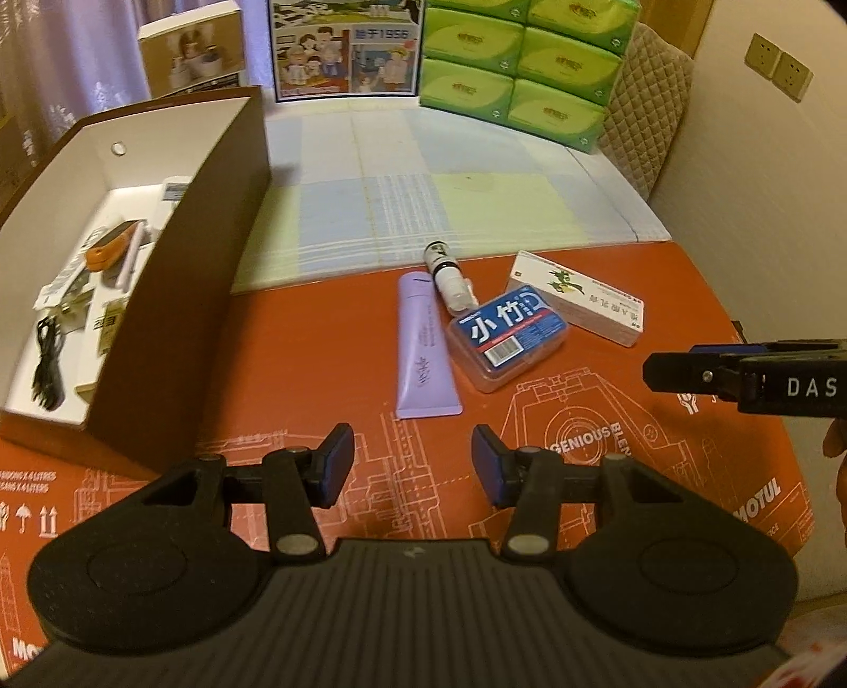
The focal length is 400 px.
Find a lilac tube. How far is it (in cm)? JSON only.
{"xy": [424, 376], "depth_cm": 27.5}
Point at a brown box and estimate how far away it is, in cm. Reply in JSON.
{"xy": [139, 424], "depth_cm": 17.0}
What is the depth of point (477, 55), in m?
0.425
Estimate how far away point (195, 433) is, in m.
0.243
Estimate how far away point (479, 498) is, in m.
0.241
